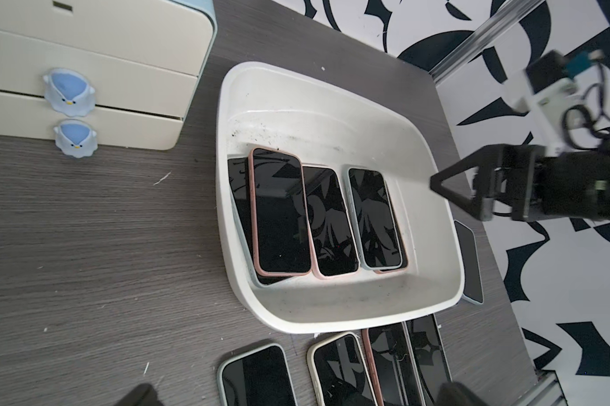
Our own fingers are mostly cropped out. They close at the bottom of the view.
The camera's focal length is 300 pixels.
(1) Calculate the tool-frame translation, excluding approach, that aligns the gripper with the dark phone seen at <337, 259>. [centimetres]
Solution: The alignment correction needed for the dark phone seen at <337, 259> in the tool frame is 5.8 cm to the right and 11.4 cm down.
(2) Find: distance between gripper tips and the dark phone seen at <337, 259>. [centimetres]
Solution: About 30.0 cm.
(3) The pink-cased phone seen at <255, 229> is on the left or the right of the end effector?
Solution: I'm going with left.
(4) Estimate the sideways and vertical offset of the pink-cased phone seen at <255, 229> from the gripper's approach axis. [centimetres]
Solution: You'd move 4.2 cm to the left and 5.7 cm down.
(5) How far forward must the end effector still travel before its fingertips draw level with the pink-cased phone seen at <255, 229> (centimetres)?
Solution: Approximately 23.6 cm.
